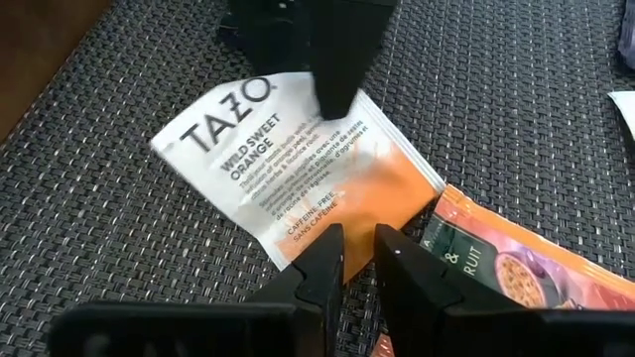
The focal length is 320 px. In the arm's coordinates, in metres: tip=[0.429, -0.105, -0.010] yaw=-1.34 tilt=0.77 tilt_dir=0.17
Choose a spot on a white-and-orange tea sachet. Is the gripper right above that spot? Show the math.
White-and-orange tea sachet: at (288, 160)
Going straight down, the gripper lands at: (350, 238)
Offset right in the image ≈ -0.021 m
Offset up in the image ≈ 0.021 m
Image right, in the arm's axes = (cos(yaw), sin(yaw)) = (cos(-1.34), sin(-1.34)) = (0.229, -0.973)
Image up, in the arm's axes = (-sin(yaw), cos(yaw)) = (0.973, 0.229)
Move = offset right × image right + offset up × image up = -0.021 × (0.229, -0.973) + 0.021 × (0.973, 0.229) = (0.016, 0.025) m
Target = tip + move = (0.429, -0.105) + (0.016, 0.025) = (0.445, -0.080) m
Distance to move = √(0.016² + 0.025²) = 0.030 m
Lined up (within 0.02 m)? 0.030 ≥ 0.02, so no
